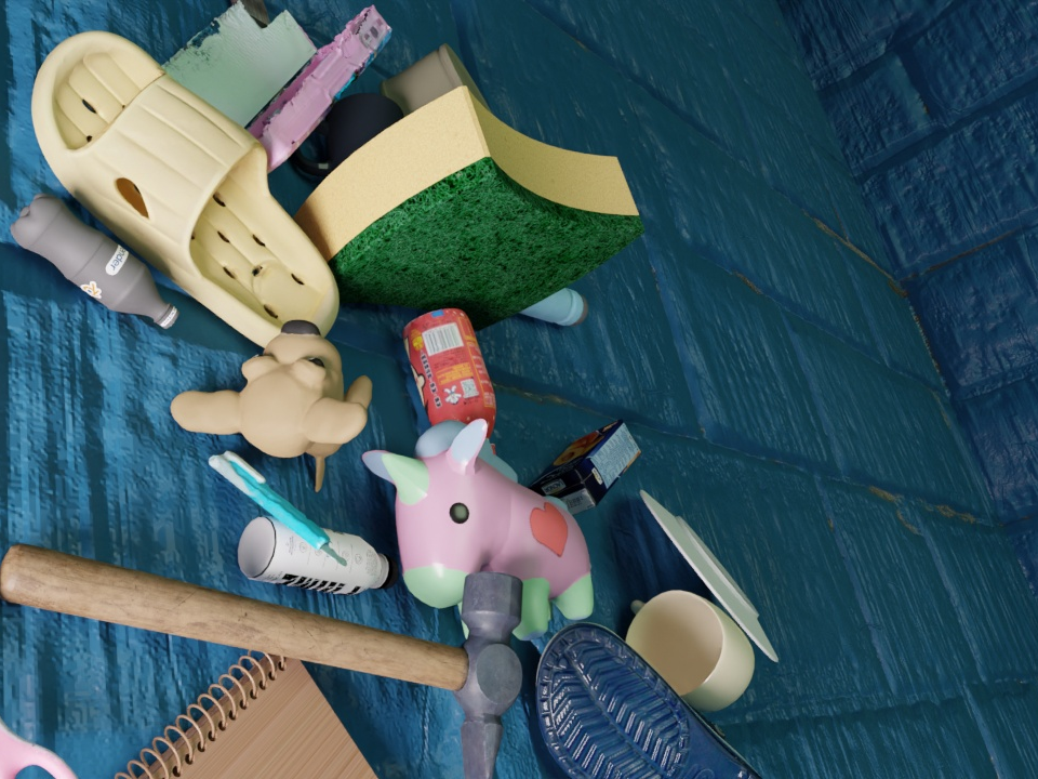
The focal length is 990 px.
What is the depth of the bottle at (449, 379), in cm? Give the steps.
Edge pixels: (443, 309), (487, 436)
Actual size ≈ 11.3 cm
Size in pixels = sqrt((487 - 443)^2 + (436 - 309)^2) = 134 px
Depth = focal length * actual size / size in pixels = 990 * 11.3 / 134 = 83.5 cm
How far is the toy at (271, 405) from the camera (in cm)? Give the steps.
Edge pixels: (182, 392), (319, 490)
Actual size ≈ 11.4 cm
Size in pixels = sqrt((319 - 182)^2 + (490 - 392)^2) = 168 px
Depth = focal length * actual size / size in pixels = 990 * 11.4 / 168 = 67.2 cm
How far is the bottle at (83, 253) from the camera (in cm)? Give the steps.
Edge pixels: (21, 210), (176, 321)
Actual size ≈ 11.9 cm
Size in pixels = sqrt((176 - 21)^2 + (321 - 210)^2) = 191 px
Depth = focal length * actual size / size in pixels = 990 * 11.9 / 191 = 61.7 cm
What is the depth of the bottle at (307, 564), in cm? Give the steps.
Edge pixels: (238, 543), (396, 573)
Actual size ≈ 10.7 cm
Size in pixels = sqrt((396 - 238)^2 + (573 - 543)^2) = 161 px
Depth = focal length * actual size / size in pixels = 990 * 10.7 / 161 = 65.8 cm
